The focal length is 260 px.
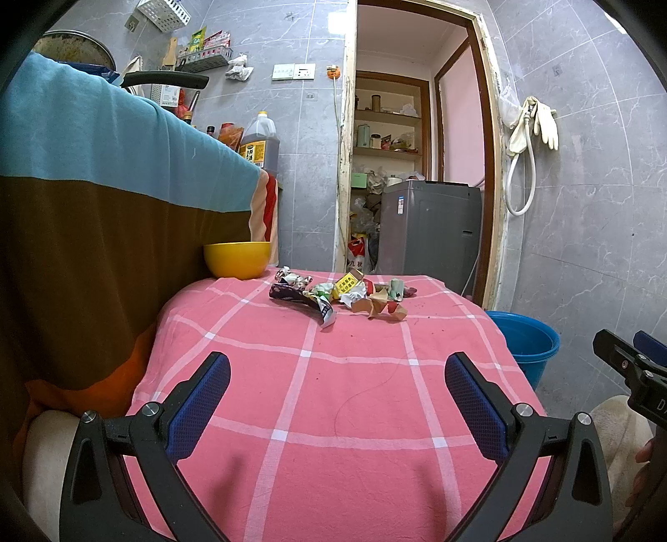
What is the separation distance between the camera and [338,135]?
2.805 feet

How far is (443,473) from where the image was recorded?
11.1 cm

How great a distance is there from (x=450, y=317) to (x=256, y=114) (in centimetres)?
97.5

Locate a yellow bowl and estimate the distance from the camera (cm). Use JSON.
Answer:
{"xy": [237, 259], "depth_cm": 42.3}

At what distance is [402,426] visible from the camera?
0.153 meters

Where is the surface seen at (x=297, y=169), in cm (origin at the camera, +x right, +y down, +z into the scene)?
(-14.1, -41.5, 87.9)

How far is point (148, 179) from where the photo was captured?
198 mm

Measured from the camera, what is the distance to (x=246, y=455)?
123 mm

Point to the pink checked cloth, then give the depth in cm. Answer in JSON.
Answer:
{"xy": [334, 396], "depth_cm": 18.4}

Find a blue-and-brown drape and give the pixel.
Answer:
[104,175]

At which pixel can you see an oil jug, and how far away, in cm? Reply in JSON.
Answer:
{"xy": [261, 144], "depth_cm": 69.6}

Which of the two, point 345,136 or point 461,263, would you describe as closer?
point 345,136

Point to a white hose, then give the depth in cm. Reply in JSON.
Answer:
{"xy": [533, 175], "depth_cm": 75.0}

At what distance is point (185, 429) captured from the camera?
2.58 inches

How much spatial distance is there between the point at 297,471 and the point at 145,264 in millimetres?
265

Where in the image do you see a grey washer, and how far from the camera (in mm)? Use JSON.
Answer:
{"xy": [429, 234], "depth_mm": 1318}

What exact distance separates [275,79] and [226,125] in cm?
28.7

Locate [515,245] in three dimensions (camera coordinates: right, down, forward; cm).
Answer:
(82.0, -16.2, 94.8)

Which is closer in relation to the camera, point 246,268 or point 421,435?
point 421,435

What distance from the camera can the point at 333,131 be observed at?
0.849 meters

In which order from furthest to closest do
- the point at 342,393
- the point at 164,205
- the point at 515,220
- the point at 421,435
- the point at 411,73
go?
the point at 411,73 → the point at 515,220 → the point at 164,205 → the point at 342,393 → the point at 421,435

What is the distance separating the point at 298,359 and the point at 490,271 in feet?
3.601

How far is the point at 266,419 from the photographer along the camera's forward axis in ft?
0.507
